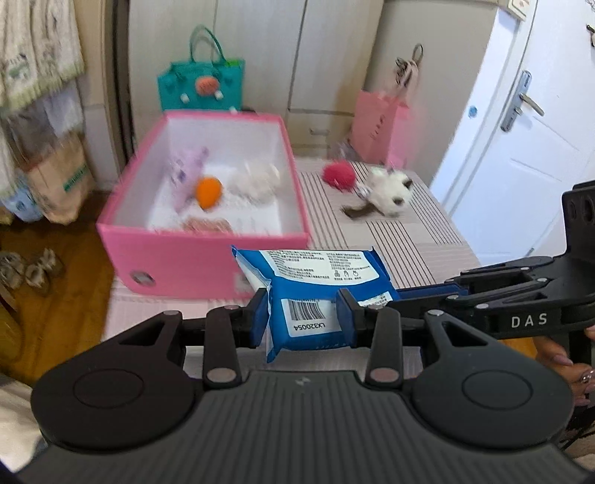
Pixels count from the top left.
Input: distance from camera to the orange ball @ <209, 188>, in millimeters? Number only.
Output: 396
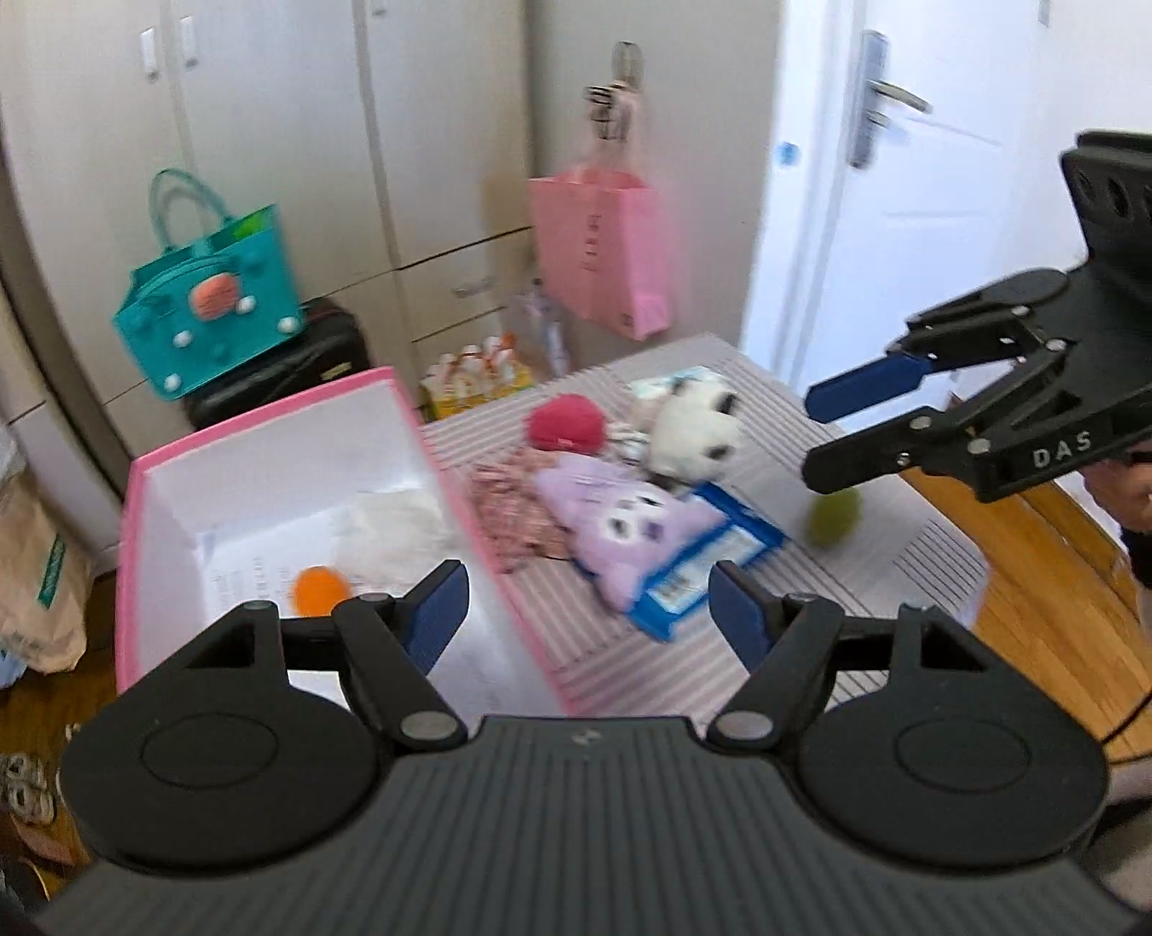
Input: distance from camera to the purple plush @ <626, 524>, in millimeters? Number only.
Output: 324
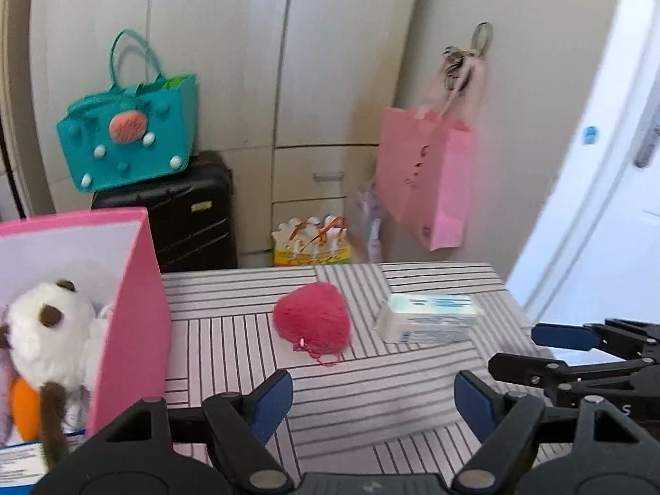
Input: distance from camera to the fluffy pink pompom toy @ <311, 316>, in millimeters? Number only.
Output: 271
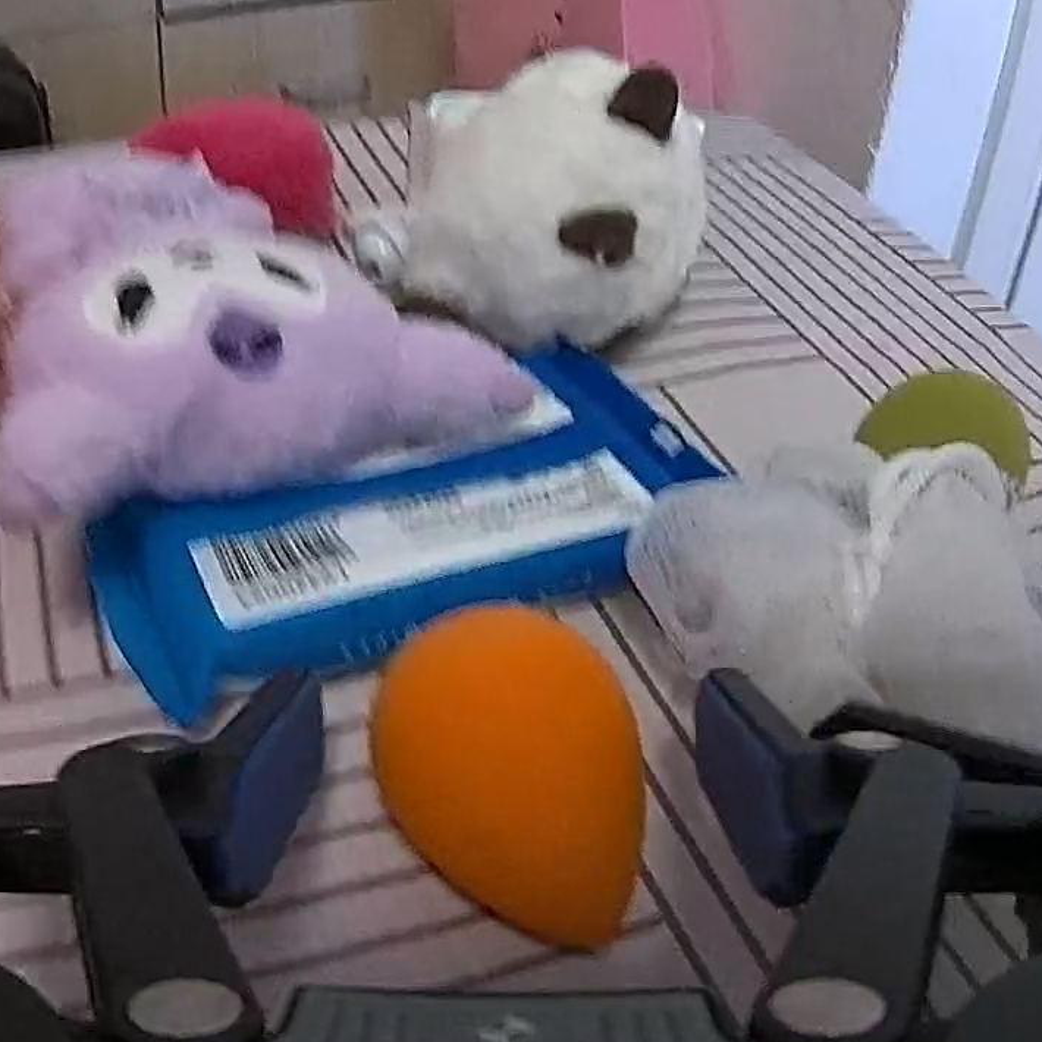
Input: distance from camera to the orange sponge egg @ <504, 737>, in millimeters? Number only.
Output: 143
